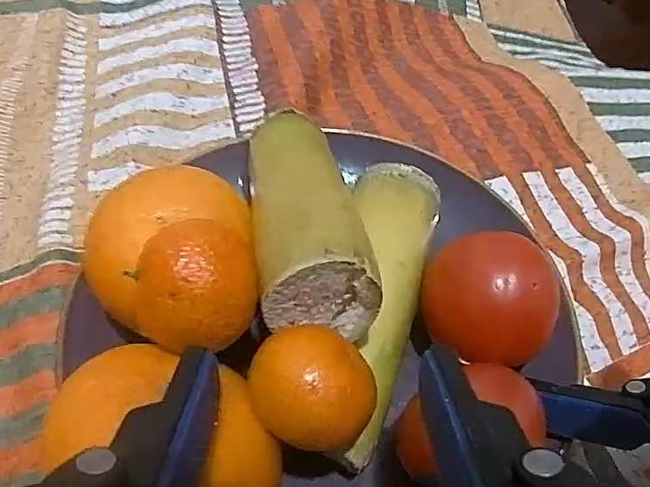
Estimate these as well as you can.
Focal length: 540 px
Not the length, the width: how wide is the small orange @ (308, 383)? 0.034 meters
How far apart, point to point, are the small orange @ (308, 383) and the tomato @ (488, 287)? 0.074 meters
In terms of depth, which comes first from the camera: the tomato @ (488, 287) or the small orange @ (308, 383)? the small orange
